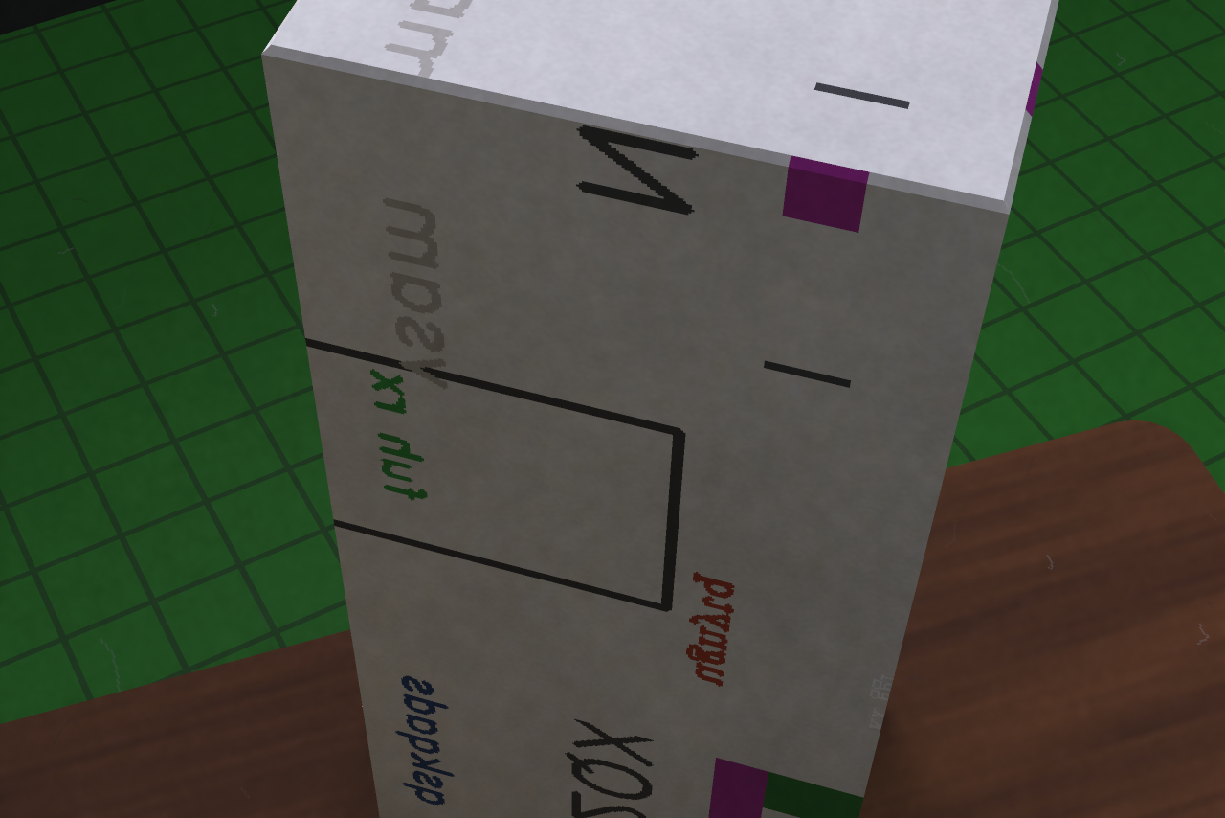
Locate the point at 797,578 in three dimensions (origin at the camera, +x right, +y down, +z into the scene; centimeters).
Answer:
(2.2, 2.0, 22.5)

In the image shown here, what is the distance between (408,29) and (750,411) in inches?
2.17

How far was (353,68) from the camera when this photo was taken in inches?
7.27

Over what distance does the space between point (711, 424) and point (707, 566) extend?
0.03 metres

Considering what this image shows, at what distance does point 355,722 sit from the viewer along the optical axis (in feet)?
1.22

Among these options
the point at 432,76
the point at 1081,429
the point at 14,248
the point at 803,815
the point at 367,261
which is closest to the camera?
the point at 432,76

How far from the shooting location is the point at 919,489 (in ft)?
0.68

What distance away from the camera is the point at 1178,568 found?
1.315 feet

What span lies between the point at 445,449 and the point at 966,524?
0.21 metres

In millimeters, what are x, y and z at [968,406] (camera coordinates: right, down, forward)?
(82, -1, 432)

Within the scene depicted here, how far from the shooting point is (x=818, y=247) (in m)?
0.18

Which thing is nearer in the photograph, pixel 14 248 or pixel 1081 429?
pixel 1081 429

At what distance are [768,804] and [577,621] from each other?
4.4cm

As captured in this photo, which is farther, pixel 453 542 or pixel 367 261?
pixel 453 542

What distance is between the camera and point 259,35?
0.51 m

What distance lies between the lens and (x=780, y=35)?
189 millimetres

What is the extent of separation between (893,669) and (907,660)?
0.507ft

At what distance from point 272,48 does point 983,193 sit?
71 mm

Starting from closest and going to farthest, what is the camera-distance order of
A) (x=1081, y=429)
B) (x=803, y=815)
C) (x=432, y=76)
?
(x=432, y=76), (x=803, y=815), (x=1081, y=429)

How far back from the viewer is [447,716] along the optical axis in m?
0.28

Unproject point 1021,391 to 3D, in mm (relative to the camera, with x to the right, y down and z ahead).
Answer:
(95, -4, 435)

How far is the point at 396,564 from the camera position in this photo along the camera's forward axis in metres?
0.25

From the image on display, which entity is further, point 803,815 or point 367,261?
point 803,815
